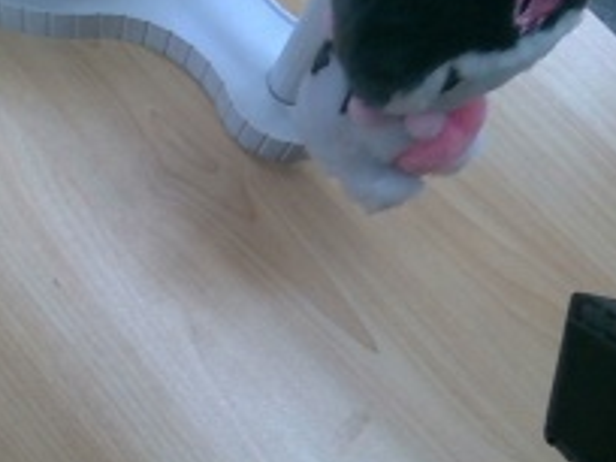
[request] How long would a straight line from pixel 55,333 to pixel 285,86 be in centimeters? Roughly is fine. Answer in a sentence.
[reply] The actual distance between pixel 55,333 and pixel 285,86 is close to 13 centimetres.
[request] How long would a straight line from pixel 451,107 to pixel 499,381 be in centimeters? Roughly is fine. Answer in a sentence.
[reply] The actual distance between pixel 451,107 and pixel 499,381 is close to 15 centimetres.
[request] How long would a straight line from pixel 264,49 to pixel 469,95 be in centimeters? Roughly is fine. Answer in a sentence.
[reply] The actual distance between pixel 264,49 and pixel 469,95 is close to 13 centimetres.
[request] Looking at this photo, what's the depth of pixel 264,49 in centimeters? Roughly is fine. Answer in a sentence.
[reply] As far as I can tell, pixel 264,49 is 29 centimetres from the camera.
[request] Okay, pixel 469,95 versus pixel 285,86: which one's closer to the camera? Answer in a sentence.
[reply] When pixel 469,95 and pixel 285,86 are compared by distance to the camera, the closer is pixel 469,95.
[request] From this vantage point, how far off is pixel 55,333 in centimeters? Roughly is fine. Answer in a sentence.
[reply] Relative to the camera, pixel 55,333 sits at a depth of 23 centimetres.
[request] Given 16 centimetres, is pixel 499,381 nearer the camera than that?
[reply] No.
